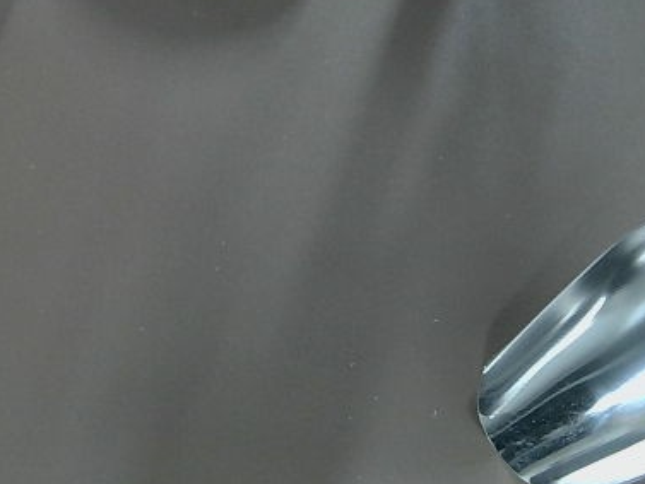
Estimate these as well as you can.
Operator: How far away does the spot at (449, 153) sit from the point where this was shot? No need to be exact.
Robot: 15 inches
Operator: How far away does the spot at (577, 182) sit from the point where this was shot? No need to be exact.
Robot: 15 inches
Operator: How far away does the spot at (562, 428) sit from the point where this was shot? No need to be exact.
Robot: 13 inches
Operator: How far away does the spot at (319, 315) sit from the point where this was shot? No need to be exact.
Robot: 14 inches
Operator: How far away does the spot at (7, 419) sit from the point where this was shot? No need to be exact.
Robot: 14 inches
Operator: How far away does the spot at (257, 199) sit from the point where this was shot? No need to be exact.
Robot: 15 inches
